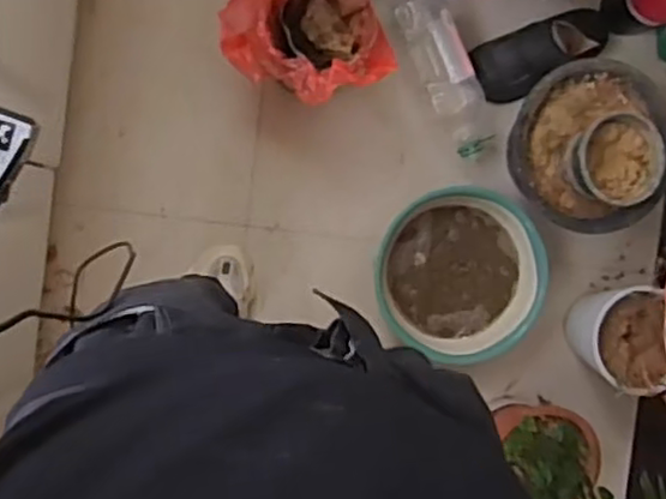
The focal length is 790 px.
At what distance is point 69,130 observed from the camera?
1402mm

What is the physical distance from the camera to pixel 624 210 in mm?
1278

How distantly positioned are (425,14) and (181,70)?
1.477 feet

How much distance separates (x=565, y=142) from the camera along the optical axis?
1324mm

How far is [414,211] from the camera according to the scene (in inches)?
56.63

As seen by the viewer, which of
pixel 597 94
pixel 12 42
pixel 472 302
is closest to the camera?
pixel 12 42

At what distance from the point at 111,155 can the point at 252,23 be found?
1.230 feet

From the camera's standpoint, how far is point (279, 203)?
1490mm

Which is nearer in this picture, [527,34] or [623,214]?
[623,214]

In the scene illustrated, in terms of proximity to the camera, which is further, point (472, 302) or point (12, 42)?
point (472, 302)

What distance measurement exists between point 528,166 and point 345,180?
0.357 meters

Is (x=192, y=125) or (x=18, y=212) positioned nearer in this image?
(x=18, y=212)

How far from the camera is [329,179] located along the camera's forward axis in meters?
1.495

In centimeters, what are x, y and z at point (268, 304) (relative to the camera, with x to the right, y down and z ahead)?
(-11.9, 10.1, 146.6)

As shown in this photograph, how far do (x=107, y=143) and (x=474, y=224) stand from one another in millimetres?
681

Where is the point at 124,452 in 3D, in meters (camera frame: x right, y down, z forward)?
(-0.089, 0.087, 0.343)

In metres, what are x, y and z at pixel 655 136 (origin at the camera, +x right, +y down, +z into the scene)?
(0.515, -0.181, 1.248)

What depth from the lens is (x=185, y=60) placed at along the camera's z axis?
1441 mm

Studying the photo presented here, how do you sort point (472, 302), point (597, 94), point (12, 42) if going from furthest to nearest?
1. point (472, 302)
2. point (597, 94)
3. point (12, 42)

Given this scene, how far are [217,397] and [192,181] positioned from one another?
111.8cm

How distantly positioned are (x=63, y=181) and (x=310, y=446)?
1.172 m

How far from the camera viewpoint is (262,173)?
4.864 ft

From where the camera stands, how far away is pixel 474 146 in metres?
1.465
